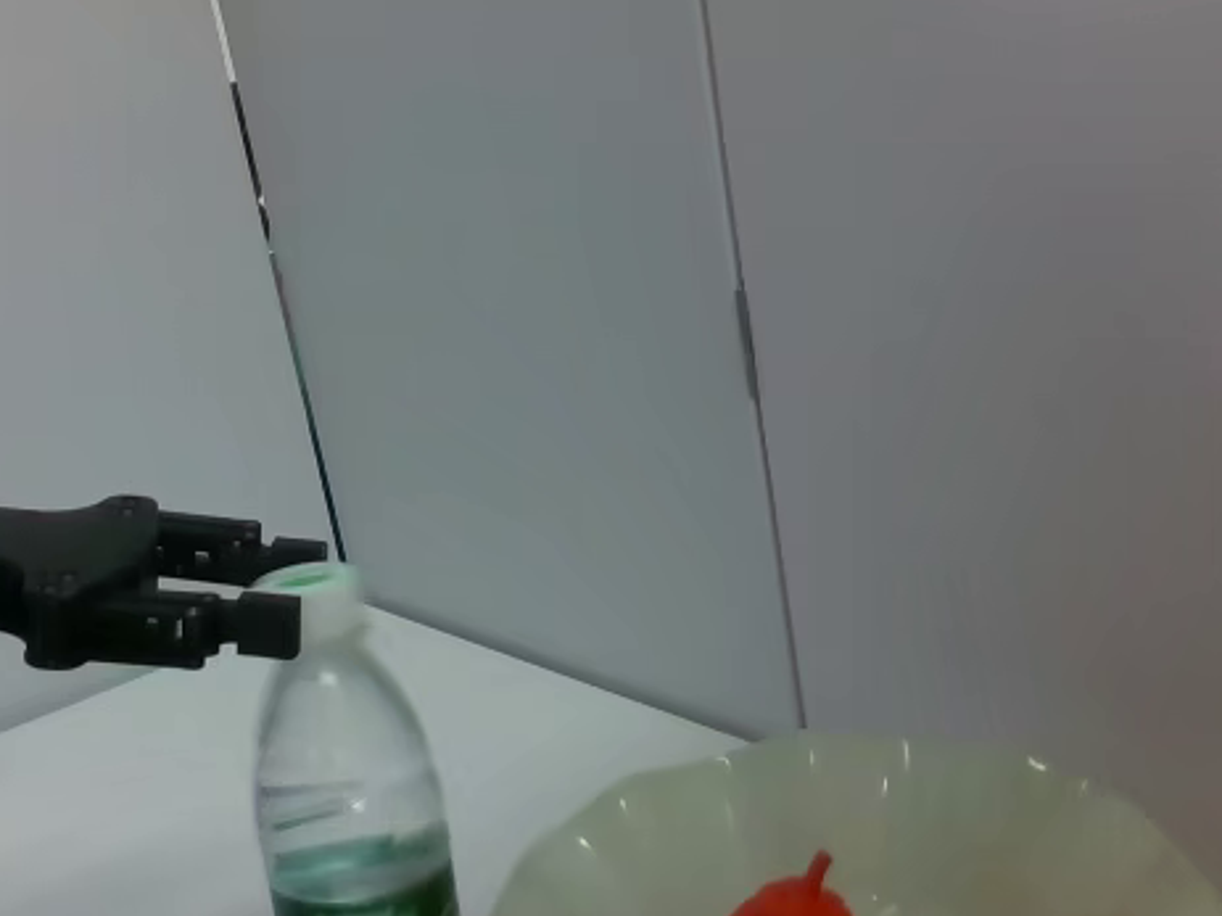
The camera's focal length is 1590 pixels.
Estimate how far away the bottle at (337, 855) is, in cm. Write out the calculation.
Physical size ≈ 5.6 cm
Endpoints: (267, 867), (447, 838)
Size in the image = √((447 − 267)² + (867 − 838)²) = 182 px
Distance = focal length × physical size / size in the image = 1590 × 5.6 / 182 = 48.9 cm
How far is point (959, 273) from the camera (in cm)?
55.4
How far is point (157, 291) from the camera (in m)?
0.948
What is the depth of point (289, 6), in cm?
86.9
